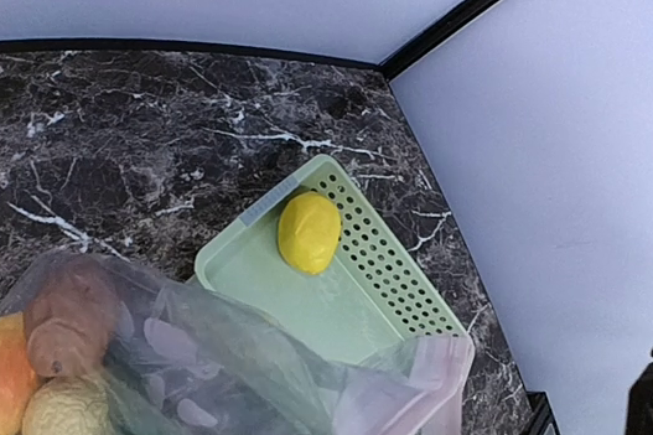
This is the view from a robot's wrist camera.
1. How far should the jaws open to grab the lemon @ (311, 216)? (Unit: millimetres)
61 millimetres
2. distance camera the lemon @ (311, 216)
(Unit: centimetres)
42.2 centimetres
